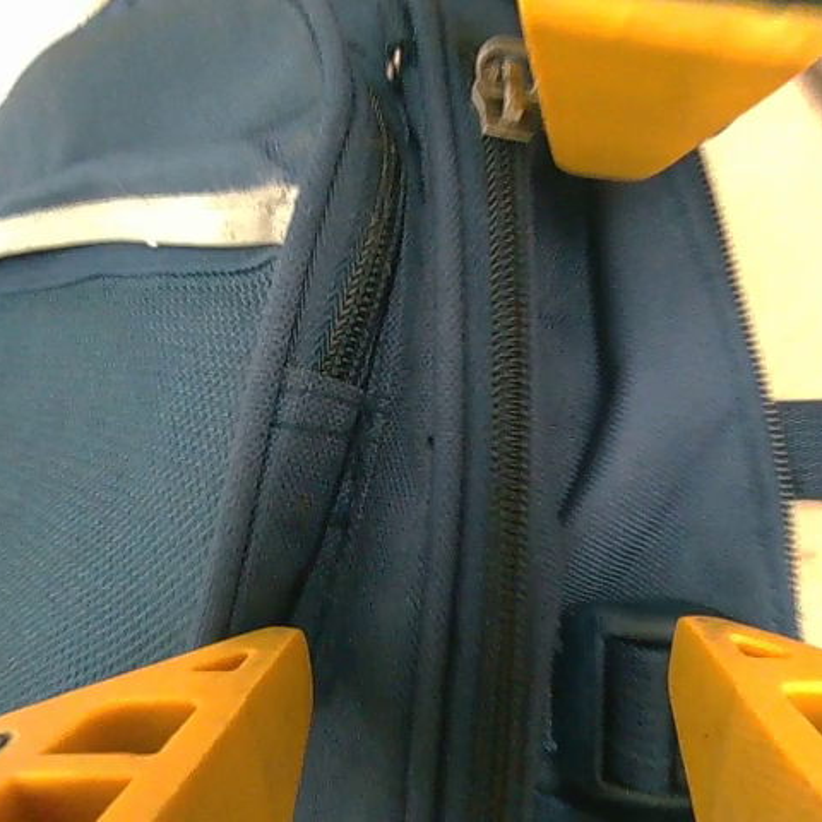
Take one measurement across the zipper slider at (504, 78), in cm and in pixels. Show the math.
Physical size ≈ 1.5 cm
Edges: (504, 36), (504, 139)
Apparent size = 139 - 36 = 103 px
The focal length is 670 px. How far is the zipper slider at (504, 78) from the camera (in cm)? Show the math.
Depth = focal length · physical size / apparent size = 670 · 1.5 / 103 = 9.8 cm
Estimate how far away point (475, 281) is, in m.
0.104
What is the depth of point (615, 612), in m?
0.113
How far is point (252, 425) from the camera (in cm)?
9.5
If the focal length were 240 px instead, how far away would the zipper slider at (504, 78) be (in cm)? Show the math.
Depth = focal length · physical size / apparent size = 240 · 1.5 / 103 = 3.5 cm
